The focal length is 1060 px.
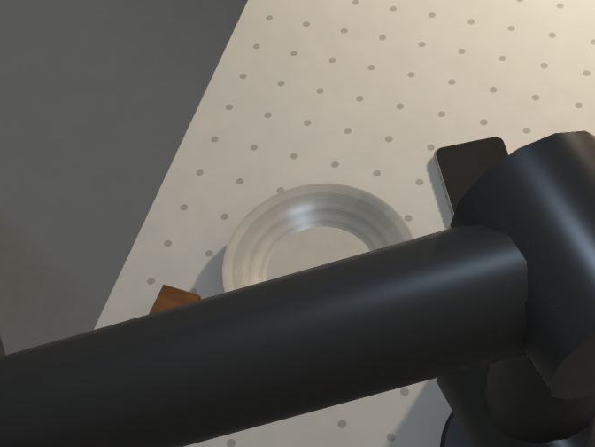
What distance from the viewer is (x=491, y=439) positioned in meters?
0.787

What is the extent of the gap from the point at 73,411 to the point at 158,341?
0.064 meters

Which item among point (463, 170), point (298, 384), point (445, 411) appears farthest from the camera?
point (463, 170)

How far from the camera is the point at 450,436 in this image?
2.972 ft

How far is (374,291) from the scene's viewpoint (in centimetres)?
60.9

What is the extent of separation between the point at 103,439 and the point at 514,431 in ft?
1.001

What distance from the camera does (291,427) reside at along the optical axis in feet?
3.156

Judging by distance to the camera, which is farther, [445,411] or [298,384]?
[445,411]

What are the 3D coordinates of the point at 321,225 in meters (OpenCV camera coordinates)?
(0.025, 0.002, 1.070)

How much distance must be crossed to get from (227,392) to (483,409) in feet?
0.852

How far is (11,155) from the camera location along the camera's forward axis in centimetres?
229.7

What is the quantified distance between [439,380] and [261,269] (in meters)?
0.267

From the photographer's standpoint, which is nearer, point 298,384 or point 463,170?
point 298,384

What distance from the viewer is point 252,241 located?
3.470 feet

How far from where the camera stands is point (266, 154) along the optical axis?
3.711 ft

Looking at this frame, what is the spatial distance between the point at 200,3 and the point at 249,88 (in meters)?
1.366

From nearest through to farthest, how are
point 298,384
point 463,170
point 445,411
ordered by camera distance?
point 298,384 < point 445,411 < point 463,170

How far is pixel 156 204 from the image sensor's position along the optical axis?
1110mm

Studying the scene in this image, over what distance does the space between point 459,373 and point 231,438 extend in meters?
0.249

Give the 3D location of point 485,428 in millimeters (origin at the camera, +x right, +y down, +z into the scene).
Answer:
(141, 154, 792)

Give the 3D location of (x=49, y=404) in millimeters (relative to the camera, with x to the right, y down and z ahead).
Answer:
(-146, 107, 620)

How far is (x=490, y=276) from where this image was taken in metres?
0.599
